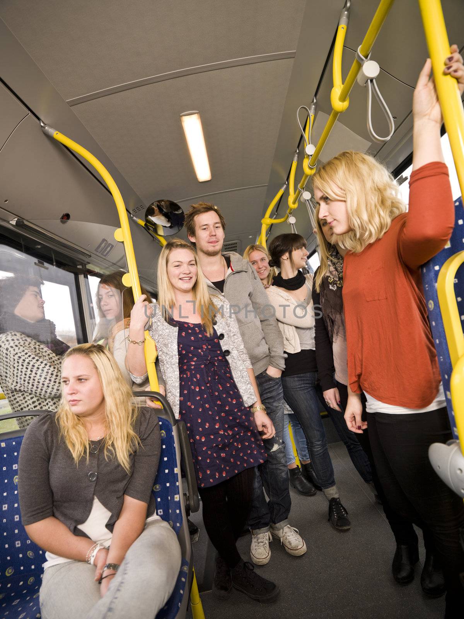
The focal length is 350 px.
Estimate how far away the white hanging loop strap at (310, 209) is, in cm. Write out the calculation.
Endpoints: (304, 191), (314, 233)
True size: about 36.1 cm
Apparent size = sqrt((314 - 304)^2 + (233 - 191)^2) = 43 px
Depth = focal length * true size / apparent size = 350 * 36.1 / 43 = 293.8 cm
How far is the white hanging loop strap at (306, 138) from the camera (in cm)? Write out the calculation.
Endpoints: (304, 105), (307, 155)
True size: about 36.1 cm
Apparent size = sqrt((307 - 304)^2 + (155 - 105)^2) = 50 px
Depth = focal length * true size / apparent size = 350 * 36.1 / 50 = 252.7 cm
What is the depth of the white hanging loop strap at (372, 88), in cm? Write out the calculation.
Endpoints: (360, 46), (381, 143)
True size: about 38.7 cm
Apparent size = sqrt((381 - 360)^2 + (143 - 46)^2) = 99 px
Depth = focal length * true size / apparent size = 350 * 38.7 / 99 = 136.8 cm
